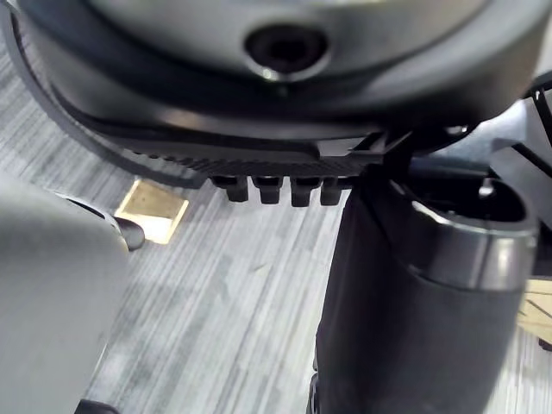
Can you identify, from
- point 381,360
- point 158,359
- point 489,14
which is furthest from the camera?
point 158,359

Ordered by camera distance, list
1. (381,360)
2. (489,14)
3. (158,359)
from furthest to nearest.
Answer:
(158,359), (381,360), (489,14)

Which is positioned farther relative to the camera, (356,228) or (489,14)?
(356,228)

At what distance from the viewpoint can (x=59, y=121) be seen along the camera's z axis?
500 mm

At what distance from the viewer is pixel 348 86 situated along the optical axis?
0.044m

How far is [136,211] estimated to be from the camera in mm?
545

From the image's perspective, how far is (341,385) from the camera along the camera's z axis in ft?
0.223

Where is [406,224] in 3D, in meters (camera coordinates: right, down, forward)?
(0.023, 0.001, 0.050)

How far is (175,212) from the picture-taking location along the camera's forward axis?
579 mm

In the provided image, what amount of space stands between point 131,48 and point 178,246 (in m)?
0.583

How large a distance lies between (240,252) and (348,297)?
59.2 centimetres

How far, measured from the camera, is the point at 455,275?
46mm

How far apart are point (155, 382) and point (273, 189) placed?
1.986 feet

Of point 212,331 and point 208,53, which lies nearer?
point 208,53

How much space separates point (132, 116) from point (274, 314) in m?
0.669

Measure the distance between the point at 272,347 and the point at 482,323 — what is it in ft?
2.238

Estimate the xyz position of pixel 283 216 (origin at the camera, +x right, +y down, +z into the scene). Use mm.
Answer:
(-10, -10, 698)

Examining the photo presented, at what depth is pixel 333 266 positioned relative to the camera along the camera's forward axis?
0.256 feet

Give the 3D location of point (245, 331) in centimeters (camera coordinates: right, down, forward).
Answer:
(-10.2, 27.1, 62.8)

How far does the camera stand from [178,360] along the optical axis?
556 mm

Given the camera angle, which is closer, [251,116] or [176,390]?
[251,116]

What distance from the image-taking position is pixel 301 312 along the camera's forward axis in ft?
2.301

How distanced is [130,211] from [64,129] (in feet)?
0.651
